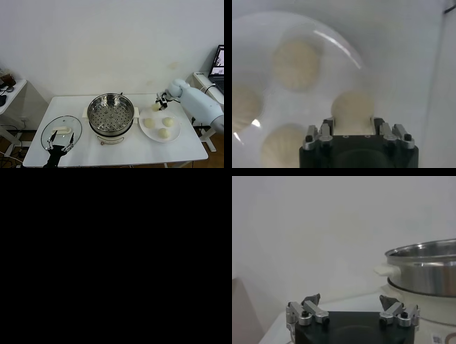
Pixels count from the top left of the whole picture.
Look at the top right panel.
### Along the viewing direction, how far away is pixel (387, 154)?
13.6 cm

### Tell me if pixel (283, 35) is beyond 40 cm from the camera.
nope

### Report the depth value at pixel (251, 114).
25.4 cm

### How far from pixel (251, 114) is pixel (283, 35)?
14.3 cm

